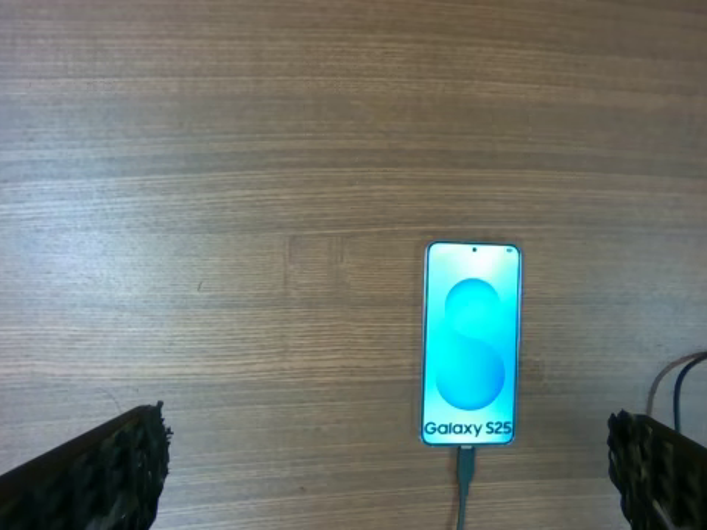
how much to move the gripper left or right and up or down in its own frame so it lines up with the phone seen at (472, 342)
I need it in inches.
Right 2.1 inches / down 5.1 inches

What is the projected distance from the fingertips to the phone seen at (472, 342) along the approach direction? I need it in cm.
21.6 centimetres

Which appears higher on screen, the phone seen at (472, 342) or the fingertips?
The phone seen at (472, 342)

